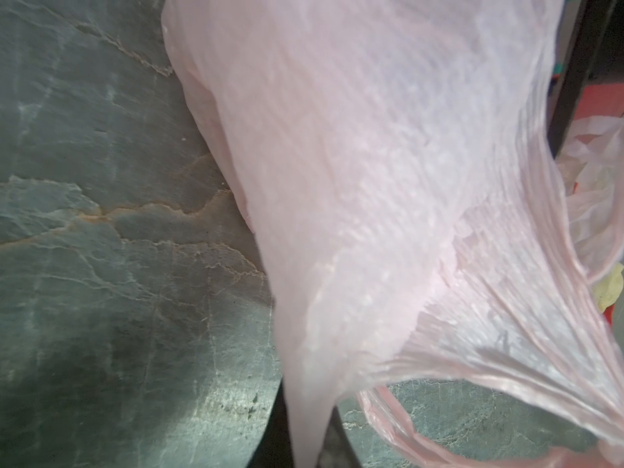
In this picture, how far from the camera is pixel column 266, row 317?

About 13.7 cm

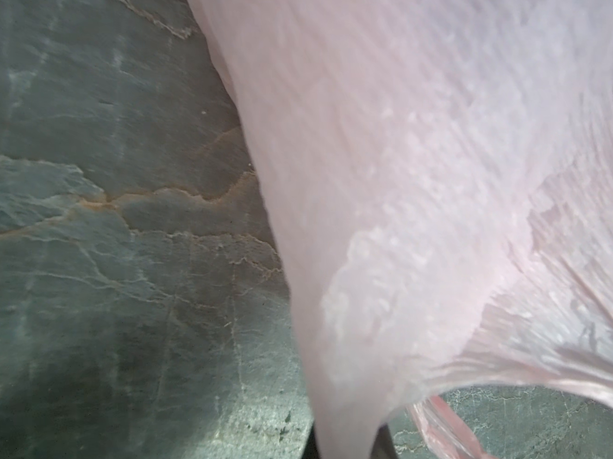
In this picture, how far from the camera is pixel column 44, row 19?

About 10.9 cm

